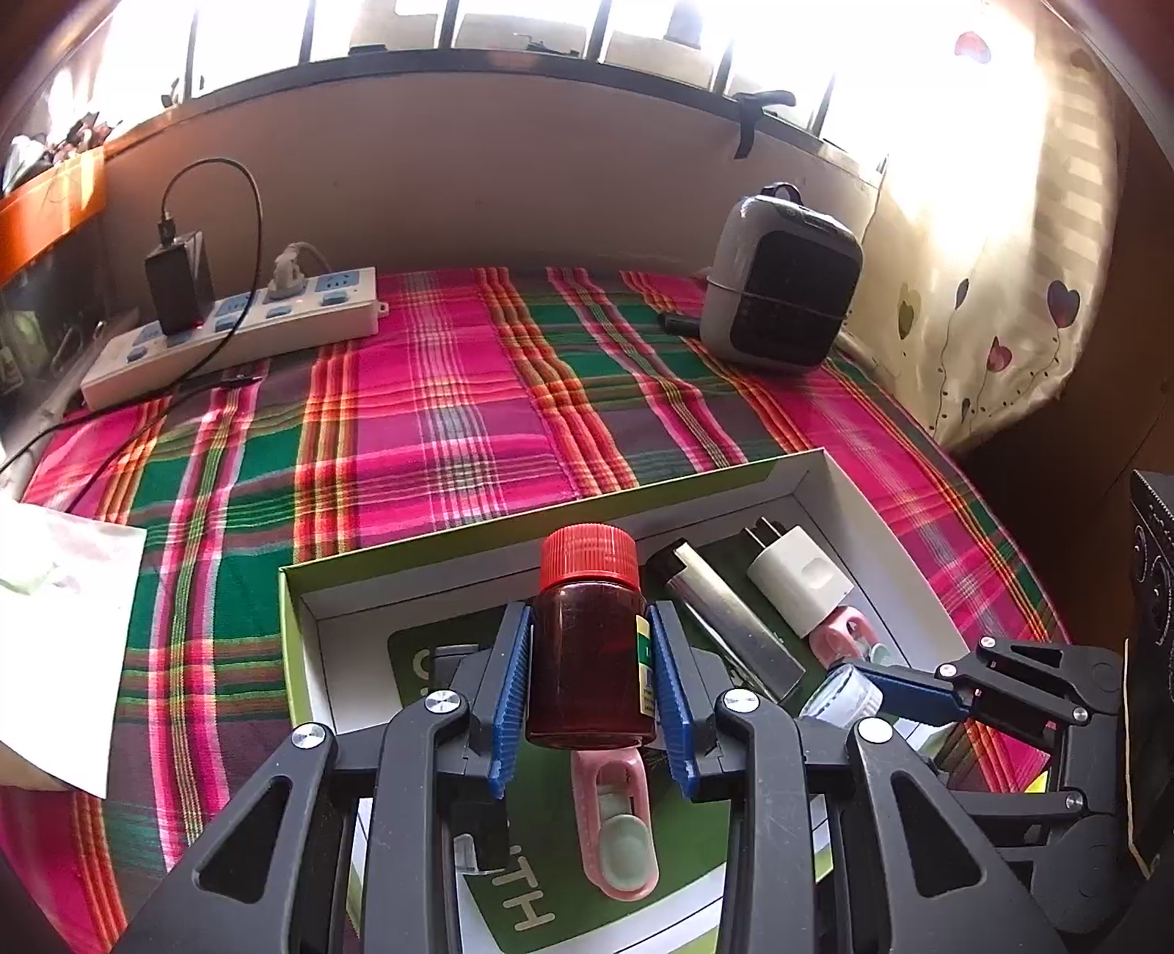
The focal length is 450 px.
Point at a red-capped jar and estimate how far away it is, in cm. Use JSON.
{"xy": [593, 697], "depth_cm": 9.7}
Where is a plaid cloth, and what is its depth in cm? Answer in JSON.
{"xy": [499, 392], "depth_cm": 25.0}
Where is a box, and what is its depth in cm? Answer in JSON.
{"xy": [365, 614], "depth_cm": 14.6}
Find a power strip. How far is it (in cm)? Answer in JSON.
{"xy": [340, 306], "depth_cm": 24.5}
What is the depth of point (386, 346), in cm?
26.0
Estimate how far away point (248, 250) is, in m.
0.304
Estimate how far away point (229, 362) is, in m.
0.224
